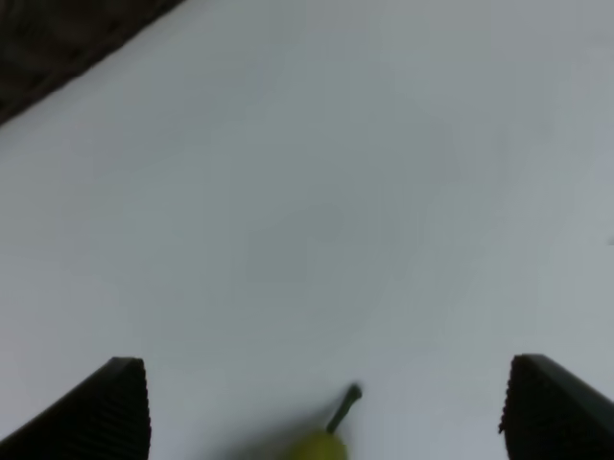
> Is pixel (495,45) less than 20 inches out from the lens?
yes
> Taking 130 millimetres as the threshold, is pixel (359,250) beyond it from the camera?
yes
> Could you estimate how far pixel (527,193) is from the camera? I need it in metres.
Pixel (527,193) sits about 0.265 metres away.
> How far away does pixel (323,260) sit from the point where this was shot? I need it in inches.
Maybe 10.5 inches.
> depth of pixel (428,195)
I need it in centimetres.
It's roughly 26.7 centimetres from the lens.
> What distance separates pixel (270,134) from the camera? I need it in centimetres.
27.1 centimetres, roughly.
